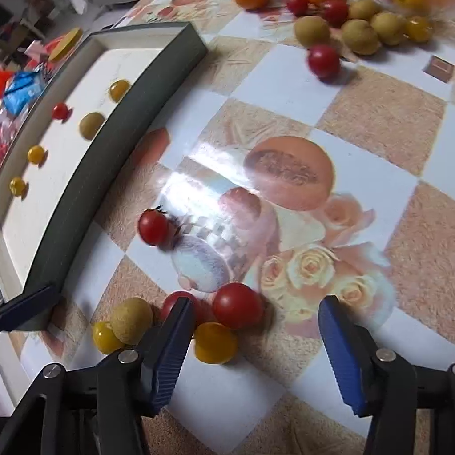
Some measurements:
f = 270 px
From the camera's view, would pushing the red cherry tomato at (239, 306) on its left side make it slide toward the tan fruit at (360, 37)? yes
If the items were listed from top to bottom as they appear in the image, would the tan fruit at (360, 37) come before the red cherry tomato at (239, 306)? yes
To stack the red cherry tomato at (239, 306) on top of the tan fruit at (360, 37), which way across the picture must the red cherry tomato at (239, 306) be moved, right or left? right
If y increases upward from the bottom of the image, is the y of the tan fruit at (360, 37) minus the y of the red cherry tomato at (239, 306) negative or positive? positive
